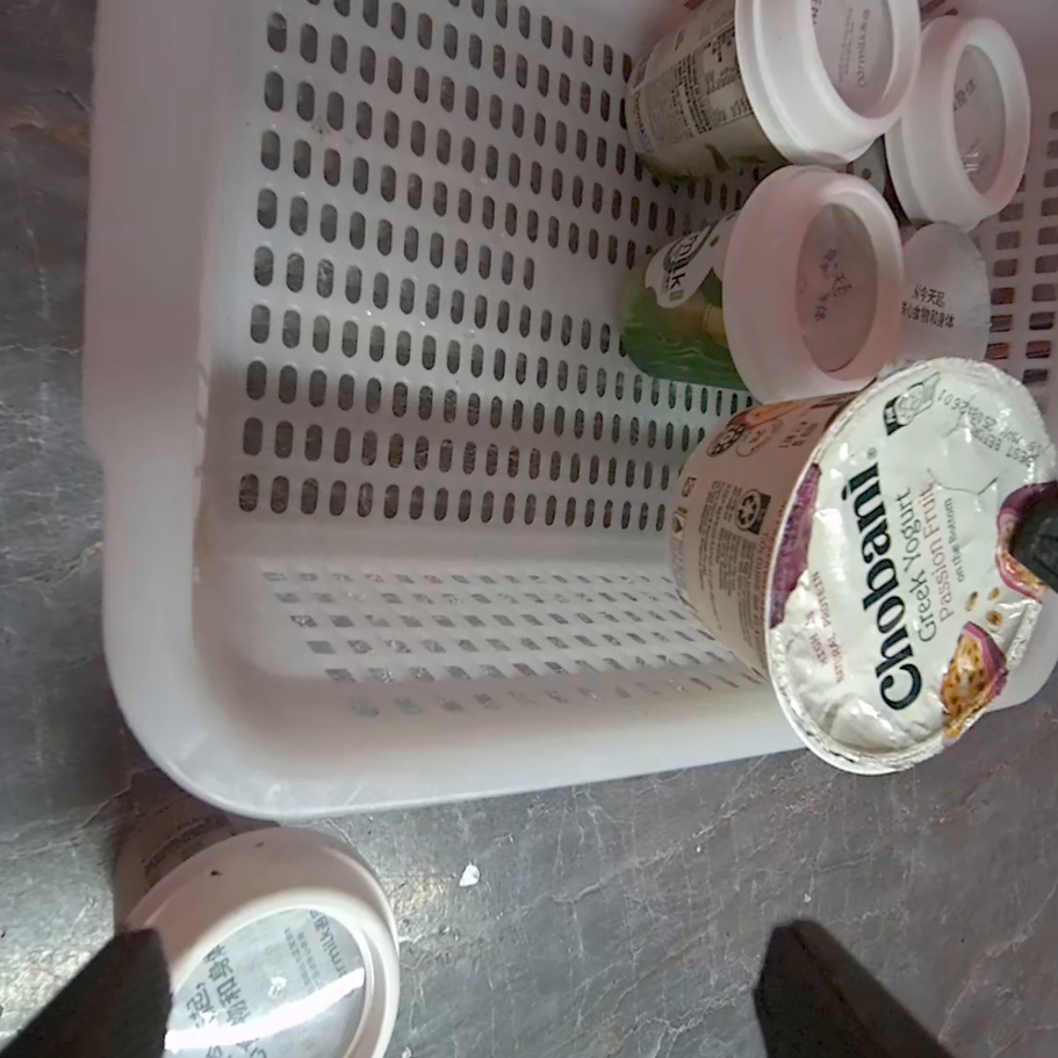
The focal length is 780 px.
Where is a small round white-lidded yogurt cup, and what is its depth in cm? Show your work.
Location: (849, 504)
Endpoints: (832, 396), (928, 756)
Span in the image = √((928 - 832)² + (756 - 396)²) = 373 px
Real span ≈ 9.1 cm
Depth = focal length · real span / span in the image = 780 · 9.1 / 373 = 19.0 cm
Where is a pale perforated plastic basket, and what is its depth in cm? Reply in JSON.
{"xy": [393, 451], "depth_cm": 26.5}
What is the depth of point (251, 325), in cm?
23.3
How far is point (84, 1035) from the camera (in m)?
0.076
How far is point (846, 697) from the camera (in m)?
0.187
